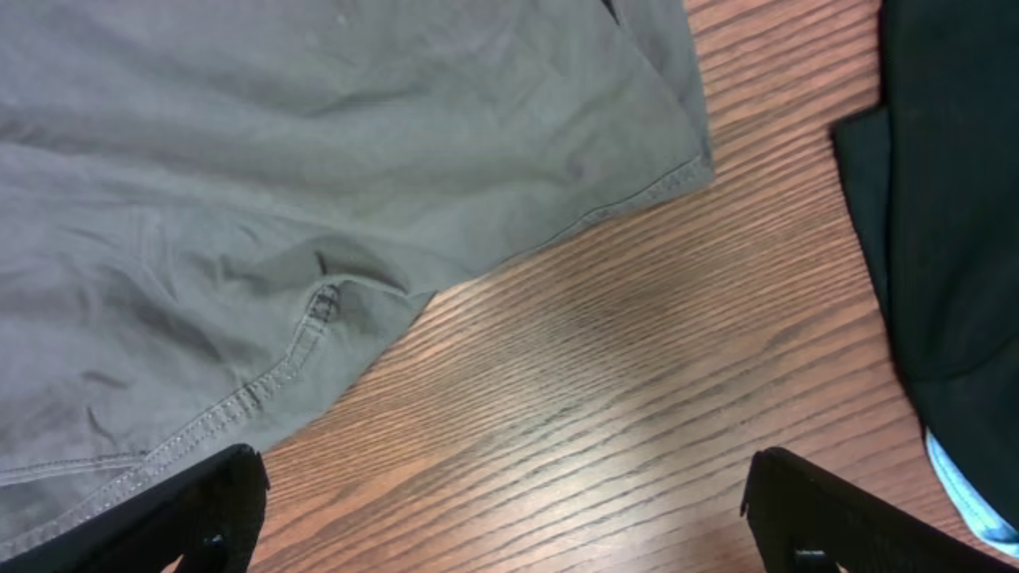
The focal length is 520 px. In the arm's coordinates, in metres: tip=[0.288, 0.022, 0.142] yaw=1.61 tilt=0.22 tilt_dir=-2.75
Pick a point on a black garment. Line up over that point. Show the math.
Black garment: pixel (929, 150)
Spot straight below the gripper: (532, 288)
Gap right in the image ≈ 0.158 m
Gap up in the image ≈ 0.063 m
Image right, in the arm's axes = (cos(yaw), sin(yaw)) = (cos(1.61), sin(1.61)) = (-0.039, 0.999)
Image up, in the arm's axes = (-sin(yaw), cos(yaw)) = (-0.999, -0.039)
Move = gap right * image right + gap up * image up = 0.158 * (-0.039, 0.999) + 0.063 * (-0.999, -0.039) = (-0.069, 0.155) m
Target = tip + move = (0.288, 0.022) + (-0.069, 0.155) = (0.219, 0.177) m
Length of the move = sqrt((-0.069)^2 + 0.155^2) = 0.170 m
Already lined up (within 0.02 m)? 0.170 >= 0.02, so no
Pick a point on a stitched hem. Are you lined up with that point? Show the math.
Stitched hem: pixel (242, 405)
Spot straight below the gripper: (532, 288)
Gap right in the image ≈ -0.153 m
Gap up in the image ≈ -0.067 m
Image right, in the arm's axes = (cos(yaw), sin(yaw)) = (cos(1.61), sin(1.61)) = (-0.039, 0.999)
Image up, in the arm's axes = (-sin(yaw), cos(yaw)) = (-0.999, -0.039)
Move = gap right * image right + gap up * image up = -0.153 * (-0.039, 0.999) + (-0.067) * (-0.999, -0.039) = (0.073, -0.150) m
Target = tip + move = (0.288, 0.022) + (0.073, -0.150) = (0.361, -0.128) m
Length of the move = sqrt(0.073^2 + (-0.150)^2) = 0.167 m
Lined up (within 0.02 m)? 0.167 >= 0.02, so no
